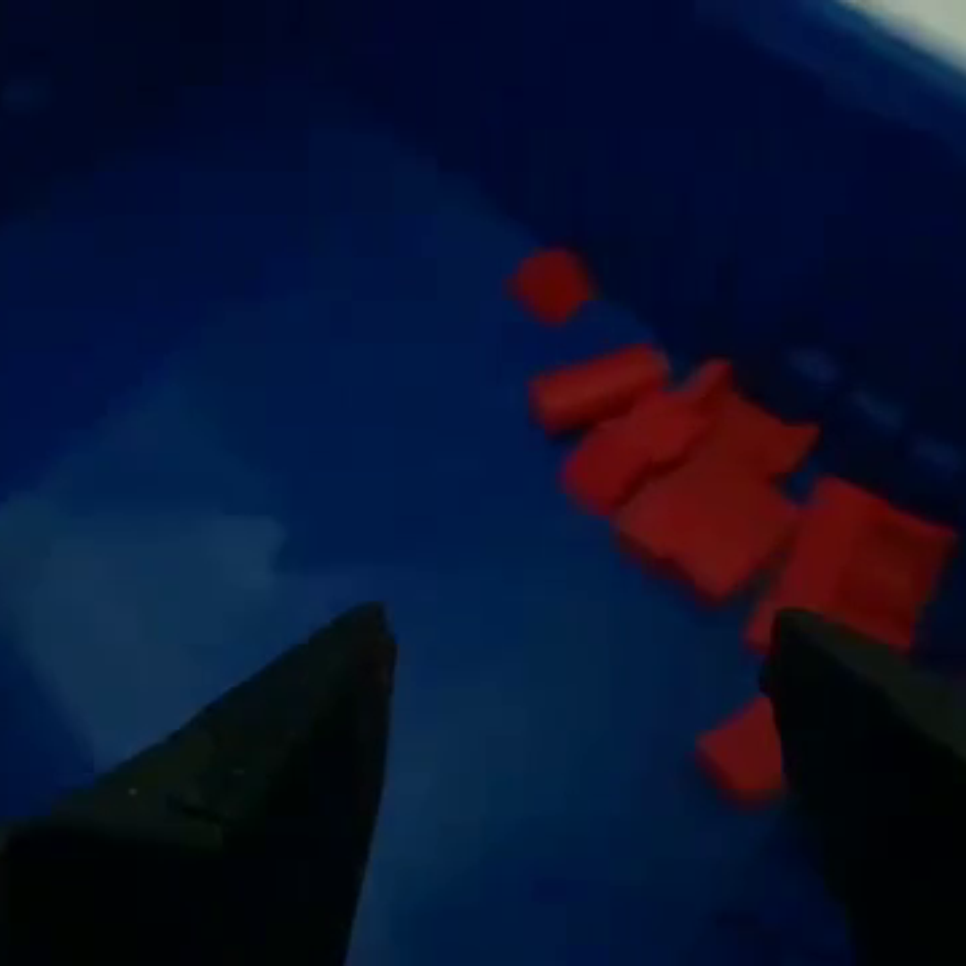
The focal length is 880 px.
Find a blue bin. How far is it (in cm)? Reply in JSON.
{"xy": [84, 350], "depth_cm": 46.2}
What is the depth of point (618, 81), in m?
0.37
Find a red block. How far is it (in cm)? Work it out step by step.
Pixel: (739, 752)
Edges: (727, 722), (776, 792)
Apparent span = sqrt((776 - 727)^2 + (792 - 722)^2) = 85 px
Real span ≈ 3.3 cm
Distance = focal length * real span / apparent span = 880 * 3.3 / 85 = 34.2 cm
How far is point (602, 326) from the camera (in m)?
0.47
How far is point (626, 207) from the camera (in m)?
0.42
